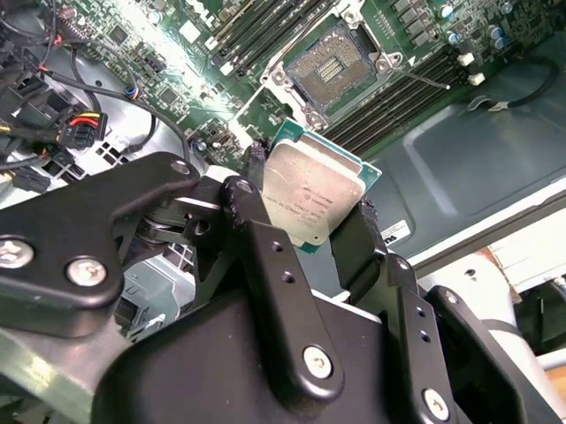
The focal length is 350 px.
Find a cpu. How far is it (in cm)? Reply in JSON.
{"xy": [316, 187], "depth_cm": 14.5}
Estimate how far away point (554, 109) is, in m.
0.23
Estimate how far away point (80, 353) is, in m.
0.06
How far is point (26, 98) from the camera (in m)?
0.23
